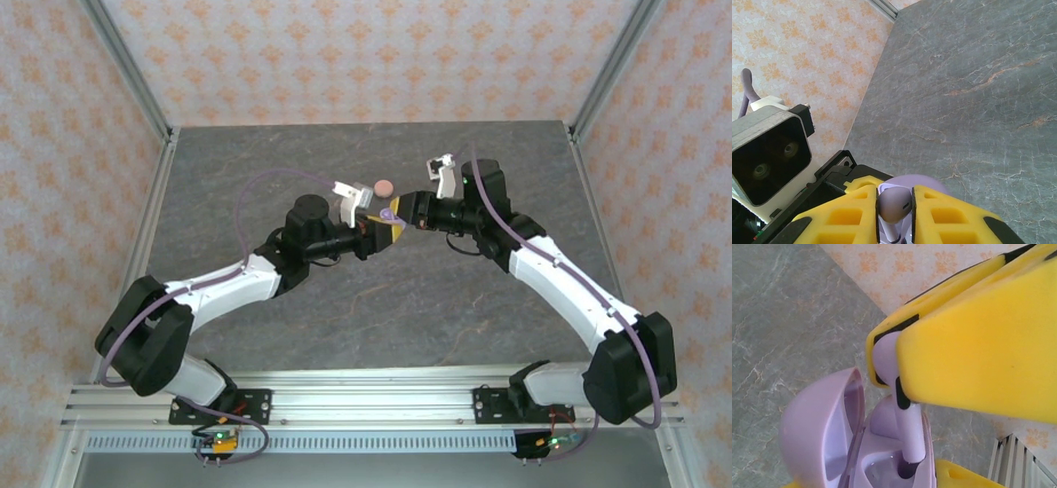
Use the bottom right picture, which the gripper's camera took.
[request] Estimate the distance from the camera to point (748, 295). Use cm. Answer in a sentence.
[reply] The camera sees point (748, 295) at a depth of 40.9 cm.
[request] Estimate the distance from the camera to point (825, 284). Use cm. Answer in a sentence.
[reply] The camera sees point (825, 284) at a depth of 56.5 cm.
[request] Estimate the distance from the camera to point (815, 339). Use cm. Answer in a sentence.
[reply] The camera sees point (815, 339) at a depth of 44.3 cm.
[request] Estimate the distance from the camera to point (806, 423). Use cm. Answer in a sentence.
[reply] The camera sees point (806, 423) at a depth of 6.3 cm.
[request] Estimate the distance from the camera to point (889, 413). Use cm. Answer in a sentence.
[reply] The camera sees point (889, 413) at a depth of 8.1 cm.
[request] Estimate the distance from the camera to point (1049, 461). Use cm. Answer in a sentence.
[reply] The camera sees point (1049, 461) at a depth of 66.0 cm.
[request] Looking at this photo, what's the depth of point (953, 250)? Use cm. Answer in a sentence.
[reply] The picture puts point (953, 250) at a depth of 59.9 cm.
